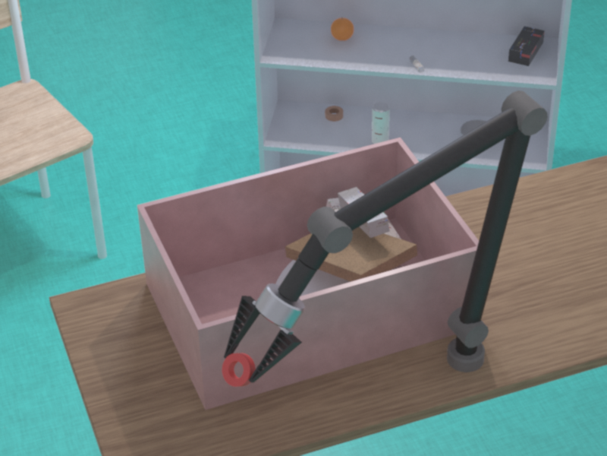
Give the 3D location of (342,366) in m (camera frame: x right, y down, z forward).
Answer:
(0.079, 0.281, 2.883)

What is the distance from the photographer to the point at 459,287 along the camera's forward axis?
2871mm

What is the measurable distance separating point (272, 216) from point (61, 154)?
125.2 centimetres

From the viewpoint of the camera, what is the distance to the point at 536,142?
4379 mm

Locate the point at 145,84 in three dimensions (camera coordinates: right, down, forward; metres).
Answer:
(-0.581, -0.526, 5.225)

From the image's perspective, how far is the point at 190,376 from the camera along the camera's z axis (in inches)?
112.84

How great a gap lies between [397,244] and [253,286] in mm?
336

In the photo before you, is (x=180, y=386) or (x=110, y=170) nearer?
(x=180, y=386)

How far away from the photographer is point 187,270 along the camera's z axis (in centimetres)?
309.7

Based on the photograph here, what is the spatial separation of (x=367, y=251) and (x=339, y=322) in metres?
0.216

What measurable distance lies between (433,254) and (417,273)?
279 mm

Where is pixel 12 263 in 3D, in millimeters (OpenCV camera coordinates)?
(-917, 111, 4482)

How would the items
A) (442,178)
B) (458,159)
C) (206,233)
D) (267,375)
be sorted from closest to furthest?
(458,159) < (267,375) < (206,233) < (442,178)

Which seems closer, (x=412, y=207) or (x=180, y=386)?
(x=180, y=386)

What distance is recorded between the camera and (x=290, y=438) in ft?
9.012

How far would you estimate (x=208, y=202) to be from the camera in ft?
9.853

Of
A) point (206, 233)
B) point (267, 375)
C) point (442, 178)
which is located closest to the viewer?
point (267, 375)

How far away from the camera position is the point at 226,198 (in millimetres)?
3016

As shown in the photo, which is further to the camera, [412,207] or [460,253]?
[412,207]

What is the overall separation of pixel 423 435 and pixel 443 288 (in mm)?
1144

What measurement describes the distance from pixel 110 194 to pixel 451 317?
2.143 metres

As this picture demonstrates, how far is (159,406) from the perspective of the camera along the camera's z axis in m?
2.817

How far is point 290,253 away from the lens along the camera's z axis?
118.62 inches
